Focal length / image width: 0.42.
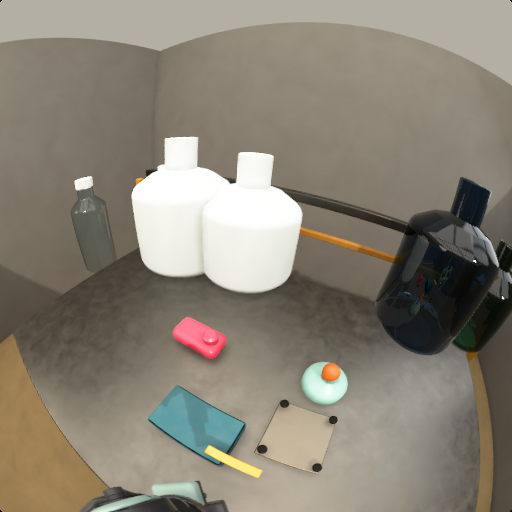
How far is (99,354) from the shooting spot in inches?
22.26

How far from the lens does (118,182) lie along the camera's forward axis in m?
2.017

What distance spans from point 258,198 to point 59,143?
201.9 centimetres

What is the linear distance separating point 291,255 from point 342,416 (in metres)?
0.641

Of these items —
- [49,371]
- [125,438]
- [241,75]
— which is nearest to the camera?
[125,438]

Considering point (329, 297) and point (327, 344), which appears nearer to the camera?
point (327, 344)

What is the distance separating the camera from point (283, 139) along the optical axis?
1.671 metres

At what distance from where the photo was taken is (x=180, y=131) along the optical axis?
2.042 meters

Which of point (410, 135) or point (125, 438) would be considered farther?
point (410, 135)

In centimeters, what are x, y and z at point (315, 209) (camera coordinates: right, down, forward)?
(52.5, -41.1, 183.9)

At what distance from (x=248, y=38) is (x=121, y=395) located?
257.5 cm

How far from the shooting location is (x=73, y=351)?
53.9 cm

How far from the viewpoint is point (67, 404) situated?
37.2cm

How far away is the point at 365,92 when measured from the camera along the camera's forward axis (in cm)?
119.2

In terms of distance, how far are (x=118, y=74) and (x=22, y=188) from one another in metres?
1.483

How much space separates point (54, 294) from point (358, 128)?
3.246 meters

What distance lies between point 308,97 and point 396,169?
2.998ft

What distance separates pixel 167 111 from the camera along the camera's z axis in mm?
1983

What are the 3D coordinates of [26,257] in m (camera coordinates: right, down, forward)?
(-2.124, 0.014, 1.200)

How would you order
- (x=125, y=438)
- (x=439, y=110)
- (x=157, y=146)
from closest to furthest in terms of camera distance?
(x=125, y=438) < (x=439, y=110) < (x=157, y=146)

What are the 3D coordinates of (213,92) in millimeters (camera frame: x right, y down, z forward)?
(-418, -1610, 1688)

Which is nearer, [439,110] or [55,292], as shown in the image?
[439,110]

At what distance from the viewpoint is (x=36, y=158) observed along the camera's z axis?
1044 millimetres
